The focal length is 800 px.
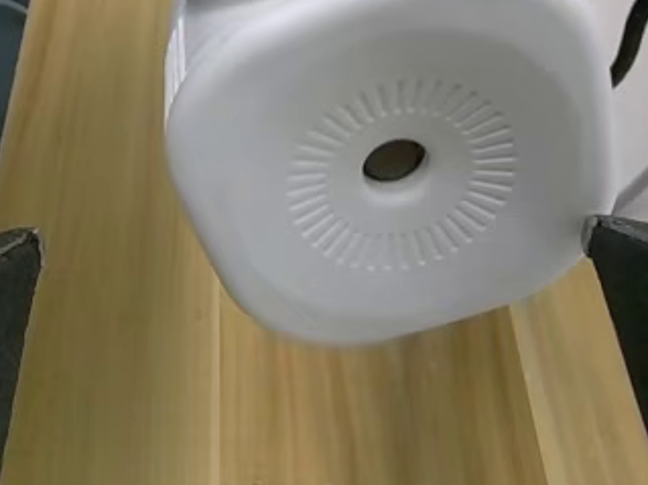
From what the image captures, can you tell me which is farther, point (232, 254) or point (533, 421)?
point (533, 421)

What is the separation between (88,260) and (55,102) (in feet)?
0.27

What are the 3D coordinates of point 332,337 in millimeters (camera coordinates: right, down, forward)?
(1, 14, 122)

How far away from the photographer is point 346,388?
1.077 feet

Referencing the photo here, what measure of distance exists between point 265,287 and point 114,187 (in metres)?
0.24

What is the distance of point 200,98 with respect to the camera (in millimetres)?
95

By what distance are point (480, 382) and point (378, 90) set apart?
0.27 metres

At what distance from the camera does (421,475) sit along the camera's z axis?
32.3cm

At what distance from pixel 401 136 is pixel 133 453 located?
215 mm

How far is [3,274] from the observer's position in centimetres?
8.6

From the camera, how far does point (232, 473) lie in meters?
0.30

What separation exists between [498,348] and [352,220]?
10.42 inches

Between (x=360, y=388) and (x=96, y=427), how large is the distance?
4.19 inches

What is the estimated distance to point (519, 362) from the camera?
14.37 inches

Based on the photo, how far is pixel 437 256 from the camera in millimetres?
120

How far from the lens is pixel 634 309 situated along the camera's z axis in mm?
98

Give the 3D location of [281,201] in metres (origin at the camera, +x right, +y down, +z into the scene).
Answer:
(-0.006, -0.006, 0.108)

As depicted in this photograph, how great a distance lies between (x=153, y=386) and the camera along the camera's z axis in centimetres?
30.0

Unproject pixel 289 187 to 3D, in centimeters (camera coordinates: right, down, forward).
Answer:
(-0.5, -0.7, 10.8)

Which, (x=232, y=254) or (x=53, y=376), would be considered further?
(x=53, y=376)

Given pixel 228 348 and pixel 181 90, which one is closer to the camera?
pixel 181 90
